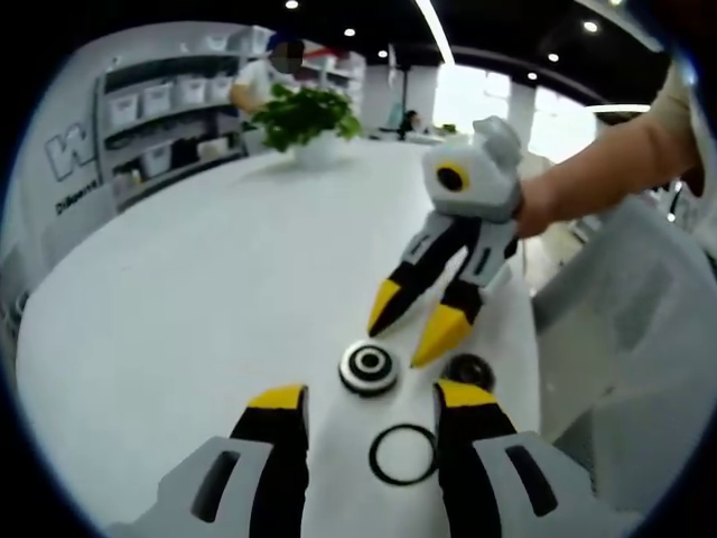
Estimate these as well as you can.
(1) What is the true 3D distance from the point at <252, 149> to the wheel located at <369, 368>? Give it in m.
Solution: 1.315m
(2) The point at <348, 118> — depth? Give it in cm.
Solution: 62.7cm
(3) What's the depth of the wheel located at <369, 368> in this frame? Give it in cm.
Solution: 15.4cm
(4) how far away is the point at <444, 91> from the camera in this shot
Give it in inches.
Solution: 140.4in
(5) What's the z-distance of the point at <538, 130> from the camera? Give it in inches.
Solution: 126.9in
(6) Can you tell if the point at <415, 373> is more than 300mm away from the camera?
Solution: no
